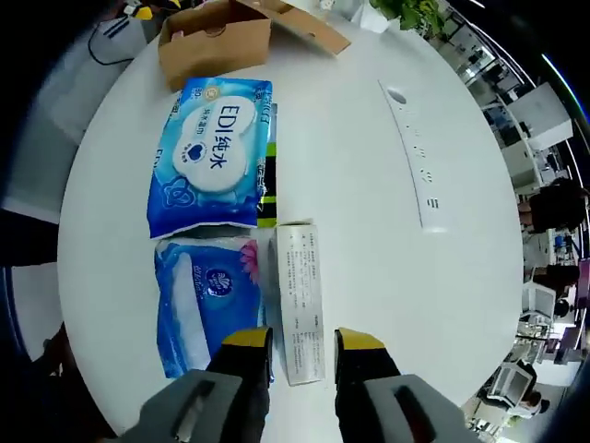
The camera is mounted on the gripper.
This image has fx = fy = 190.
In this picture, how far from the camera is the wipes packs located at (x=218, y=153)?
A. 27 centimetres
B. 15 centimetres
C. 8 centimetres
Answer:
B. 15 centimetres
From the camera's viewpoint, is the surface at (x=162, y=307) closer in than the surface at (x=452, y=348)?
A. Yes
B. No
Answer:
A. Yes
I want to know how far the surface at (x=416, y=130) is from the camera.
A. 25 centimetres
B. 12 centimetres
C. 54 centimetres
Answer:
A. 25 centimetres
Determine whether the surface at (x=266, y=345) is located at a distance greater than 5 centimetres from the camera.
A. No
B. Yes
Answer:
B. Yes
